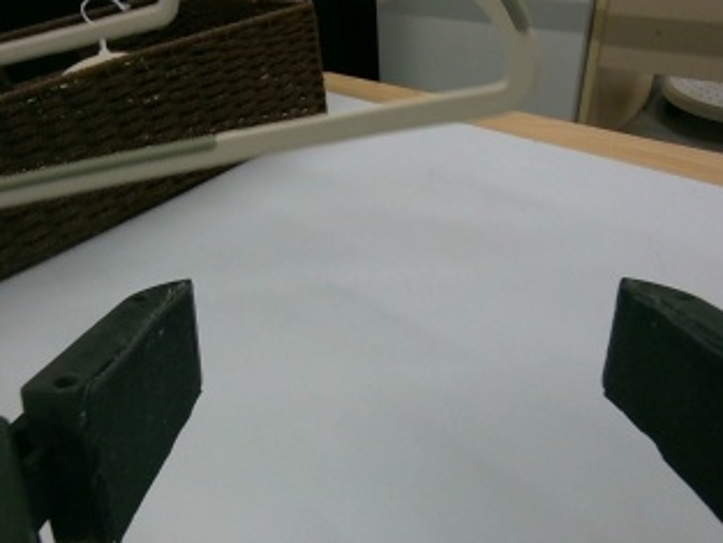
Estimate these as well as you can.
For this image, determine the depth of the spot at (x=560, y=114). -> Maybe 1484 millimeters.
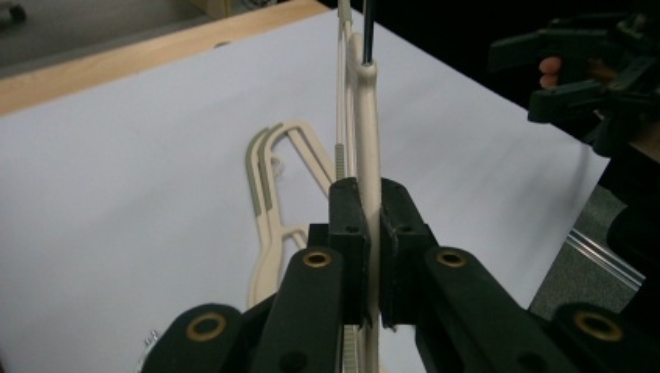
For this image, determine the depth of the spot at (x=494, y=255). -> Maybe 333 millimeters.
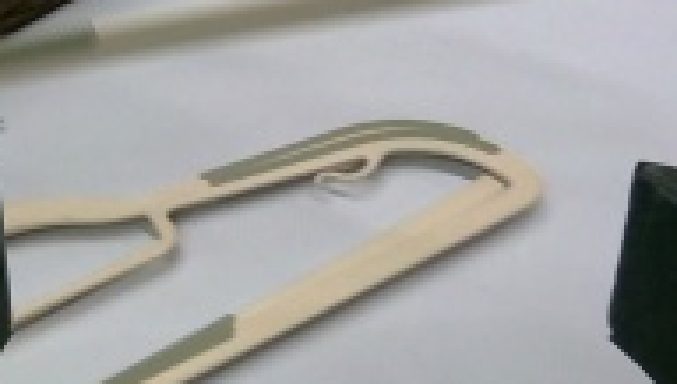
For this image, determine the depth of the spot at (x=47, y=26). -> Maybe 444 millimeters.
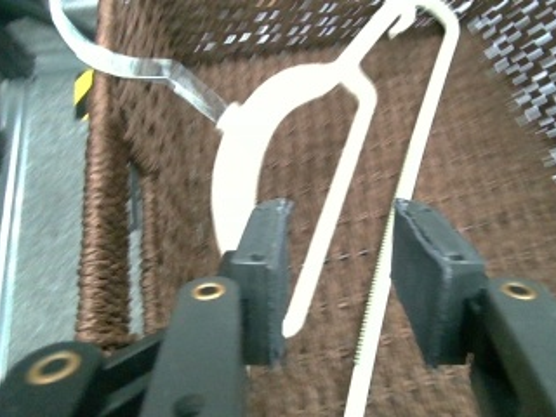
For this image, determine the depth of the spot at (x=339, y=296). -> Maybe 231 millimeters.
